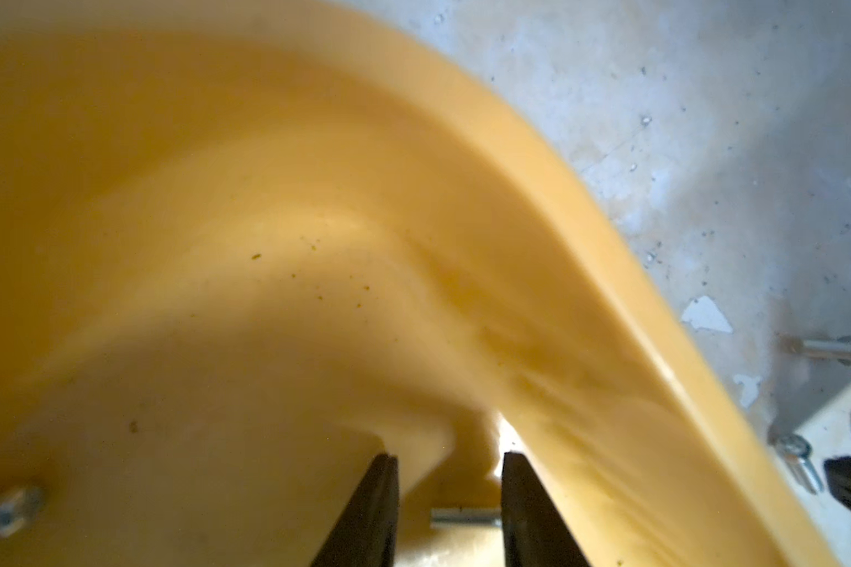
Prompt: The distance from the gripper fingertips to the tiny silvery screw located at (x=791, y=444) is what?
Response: 108 mm.

